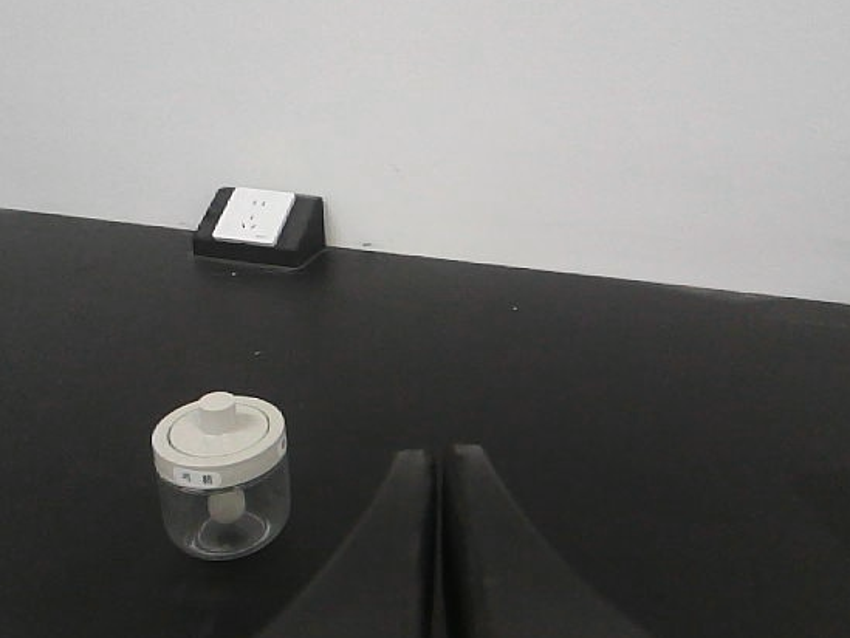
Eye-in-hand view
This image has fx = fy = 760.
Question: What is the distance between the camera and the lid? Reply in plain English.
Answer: In this image, the depth of the lid is roughly 46.7 centimetres.

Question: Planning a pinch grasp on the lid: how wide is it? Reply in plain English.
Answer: Edge to edge, the lid spans 8.0 centimetres.

